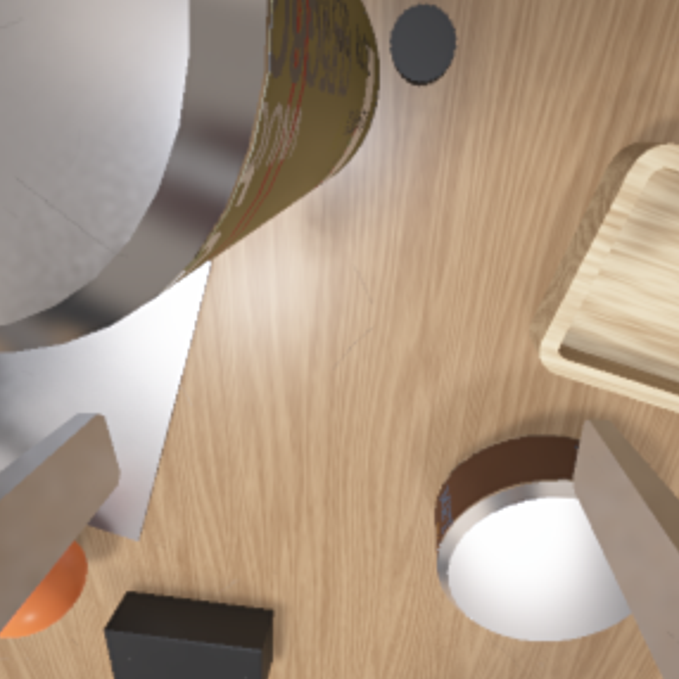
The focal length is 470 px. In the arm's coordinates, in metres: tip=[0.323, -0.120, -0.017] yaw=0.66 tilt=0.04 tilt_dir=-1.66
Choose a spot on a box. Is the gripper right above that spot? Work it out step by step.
Box: pixel (191, 646)
Going straight down, the gripper lands at: (374, 306)
Error right in the image ≈ -0.089 m
Error up in the image ≈ -0.170 m
Image right, in the arm's axes = (cos(yaw), sin(yaw)) = (cos(0.66), sin(0.66)) = (0.790, 0.613)
Image up, in the arm's axes = (-sin(yaw), cos(yaw)) = (-0.613, 0.790)
Move = error right * image right + error up * image up = -0.089 * (0.790, 0.613) + (-0.170) * (-0.613, 0.790) = (0.034, -0.189) m
New position = tip + move = (0.323, -0.120) + (0.034, -0.189) = (0.357, -0.309) m
Length of the move = sqrt(0.034^2 + (-0.189)^2) = 0.192 m
Lined up (within 0.02 m)? 0.192 >= 0.02, so no
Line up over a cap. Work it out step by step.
Cap: pixel (423, 43)
Going straight down, the gripper lands at: (374, 306)
Error right in the image ≈ 0.016 m
Error up in the image ≈ 0.079 m
Image right, in the arm's axes = (cos(yaw), sin(yaw)) = (cos(0.66), sin(0.66)) = (0.790, 0.613)
Image up, in the arm's axes = (-sin(yaw), cos(yaw)) = (-0.613, 0.790)
Move = error right * image right + error up * image up = 0.016 * (0.790, 0.613) + 0.079 * (-0.613, 0.790) = (-0.036, 0.072) m
New position = tip + move = (0.323, -0.120) + (-0.036, 0.072) = (0.287, -0.048) m
Length of the move = sqrt((-0.036)^2 + 0.072^2) = 0.080 m
Lined up already (within 0.02 m)? 0.080 >= 0.02, so no
